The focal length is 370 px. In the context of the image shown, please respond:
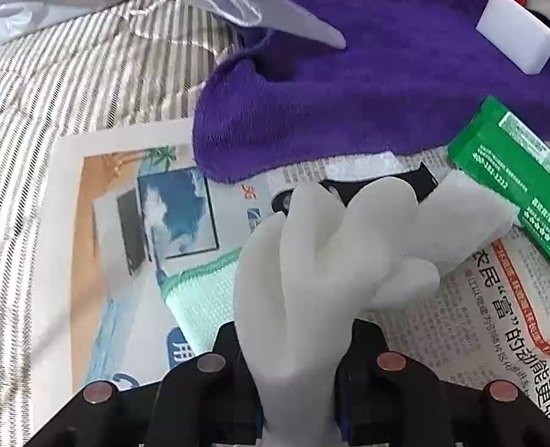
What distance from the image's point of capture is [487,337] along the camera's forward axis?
150 mm

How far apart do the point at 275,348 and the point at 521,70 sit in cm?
36.1

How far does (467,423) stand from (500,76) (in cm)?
31.1

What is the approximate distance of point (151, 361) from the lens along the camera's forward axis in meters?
0.136

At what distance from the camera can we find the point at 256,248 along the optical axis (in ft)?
0.317

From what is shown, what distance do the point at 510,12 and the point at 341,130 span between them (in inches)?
10.30

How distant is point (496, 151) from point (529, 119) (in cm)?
6.8

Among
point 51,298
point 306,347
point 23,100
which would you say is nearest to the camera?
point 306,347

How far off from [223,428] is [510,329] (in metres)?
0.151

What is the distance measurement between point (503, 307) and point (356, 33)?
0.768 ft

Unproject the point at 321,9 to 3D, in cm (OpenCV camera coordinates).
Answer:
(3.9, -18.8, 28.5)

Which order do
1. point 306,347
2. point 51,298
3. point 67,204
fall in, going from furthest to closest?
point 67,204 → point 51,298 → point 306,347

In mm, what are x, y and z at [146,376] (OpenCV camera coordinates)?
(-52, 61, 132)

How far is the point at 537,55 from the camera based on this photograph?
0.260 m

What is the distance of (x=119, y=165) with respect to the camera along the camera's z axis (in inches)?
7.27

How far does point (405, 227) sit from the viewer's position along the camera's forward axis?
4.10 inches

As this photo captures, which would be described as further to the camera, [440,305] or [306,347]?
[440,305]

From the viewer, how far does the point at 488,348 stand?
0.481ft

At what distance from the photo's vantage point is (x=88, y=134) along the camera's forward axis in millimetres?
195

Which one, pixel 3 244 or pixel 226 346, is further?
pixel 3 244

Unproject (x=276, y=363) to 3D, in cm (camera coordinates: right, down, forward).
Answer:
(0.0, 3.2, 8.0)

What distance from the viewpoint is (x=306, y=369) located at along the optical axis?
0.260ft

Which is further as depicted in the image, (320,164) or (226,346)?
(320,164)
